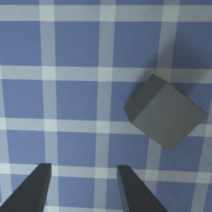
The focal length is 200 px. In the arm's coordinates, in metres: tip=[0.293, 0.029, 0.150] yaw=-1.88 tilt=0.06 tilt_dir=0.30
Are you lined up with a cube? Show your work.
Cube: pixel (163, 112)
Where the gripper would land: (89, 102)
Error right in the picture ≈ 0.057 m
Error up in the picture ≈ 0.007 m (as if seen from straight overhead; perspective puts the point's pixel below the landing spot)
Picture right, in the arm's axes = (cos(yaw), sin(yaw)) = (cos(-1.88), sin(-1.88)) = (-0.304, -0.953)
Picture up, in the arm's axes = (-sin(yaw), cos(yaw)) = (0.953, -0.304)
Move = error right × picture right + error up × picture up = 0.057 × (-0.304, -0.953) + 0.007 × (0.953, -0.304) = (-0.011, -0.056) m
Goal = tip + move = (0.293, 0.029) + (-0.011, -0.056) = (0.282, -0.027) m
Length of the move = √((-0.011)² + (-0.056)²) = 0.057 m
Lined up (within 0.02 m)? 0.057 ≥ 0.02, so no
